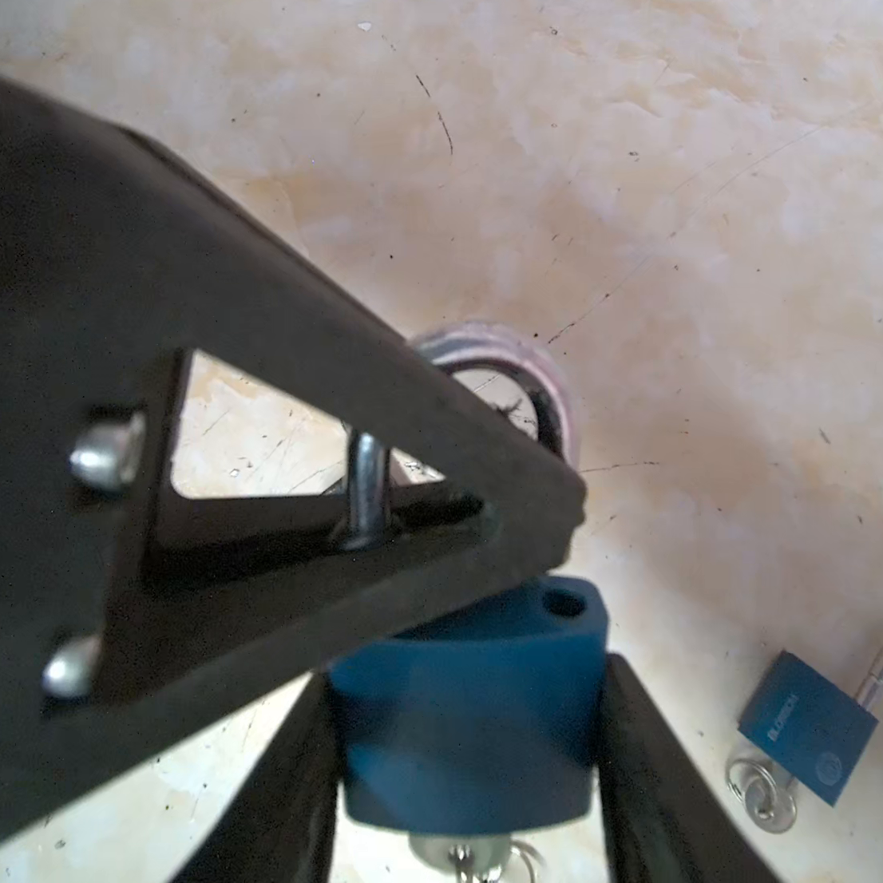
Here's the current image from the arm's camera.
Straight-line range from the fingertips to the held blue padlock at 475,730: 1.4 centimetres.
